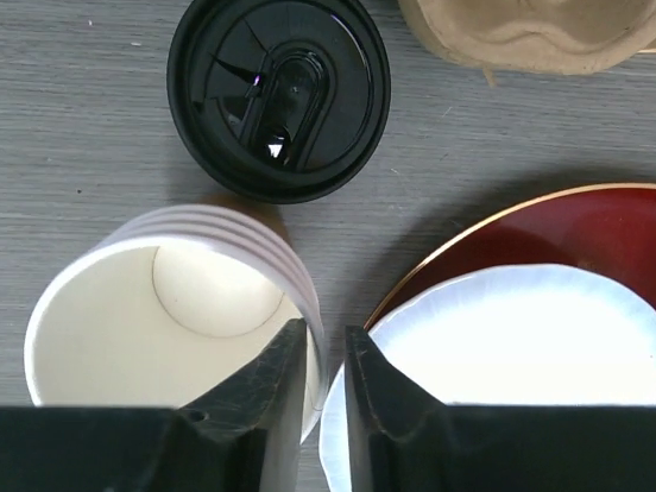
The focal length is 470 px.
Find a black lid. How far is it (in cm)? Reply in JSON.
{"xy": [279, 93], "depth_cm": 17.1}
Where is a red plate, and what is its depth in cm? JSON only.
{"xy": [616, 231], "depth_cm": 26.5}
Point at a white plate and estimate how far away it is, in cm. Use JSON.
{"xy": [533, 338], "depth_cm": 25.8}
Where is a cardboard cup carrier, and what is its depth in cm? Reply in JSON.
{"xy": [533, 29], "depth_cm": 17.3}
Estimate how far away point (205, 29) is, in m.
0.158
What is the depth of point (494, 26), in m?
0.172
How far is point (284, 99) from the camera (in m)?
0.172
